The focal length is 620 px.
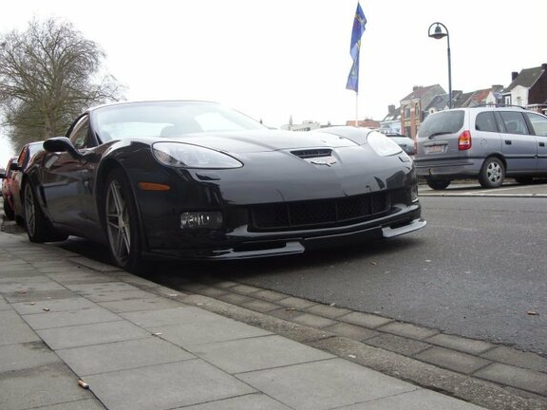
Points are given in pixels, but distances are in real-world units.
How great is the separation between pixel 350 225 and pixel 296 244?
17.8 inches

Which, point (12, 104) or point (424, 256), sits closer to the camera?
point (424, 256)

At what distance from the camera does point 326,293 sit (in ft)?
12.5

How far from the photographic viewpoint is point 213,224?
13.7ft

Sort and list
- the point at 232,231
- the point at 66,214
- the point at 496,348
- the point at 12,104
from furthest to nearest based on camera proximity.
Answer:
the point at 12,104
the point at 66,214
the point at 232,231
the point at 496,348

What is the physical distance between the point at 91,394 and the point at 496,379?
1487 mm

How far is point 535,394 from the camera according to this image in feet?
7.19

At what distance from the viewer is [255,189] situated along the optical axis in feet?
13.8

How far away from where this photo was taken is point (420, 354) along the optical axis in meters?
2.66

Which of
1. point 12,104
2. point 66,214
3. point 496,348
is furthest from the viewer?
point 12,104

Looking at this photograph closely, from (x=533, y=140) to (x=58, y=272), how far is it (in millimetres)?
10508

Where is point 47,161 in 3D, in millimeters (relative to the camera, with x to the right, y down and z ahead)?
(-2337, -448, 6457)

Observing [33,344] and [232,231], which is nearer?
[33,344]

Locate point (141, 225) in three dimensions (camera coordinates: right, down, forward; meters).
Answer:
(-0.95, 0.15, 4.46)

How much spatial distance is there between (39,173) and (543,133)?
406 inches

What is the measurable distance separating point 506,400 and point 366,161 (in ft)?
8.93

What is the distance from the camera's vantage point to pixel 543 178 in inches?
586

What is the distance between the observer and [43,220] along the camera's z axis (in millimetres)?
7211

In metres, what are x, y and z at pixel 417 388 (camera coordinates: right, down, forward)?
(0.51, 0.65, 2.22)

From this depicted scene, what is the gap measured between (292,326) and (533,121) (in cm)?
1135

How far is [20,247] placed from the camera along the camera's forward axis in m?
7.04

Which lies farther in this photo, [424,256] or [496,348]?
[424,256]

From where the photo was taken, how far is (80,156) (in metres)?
5.38
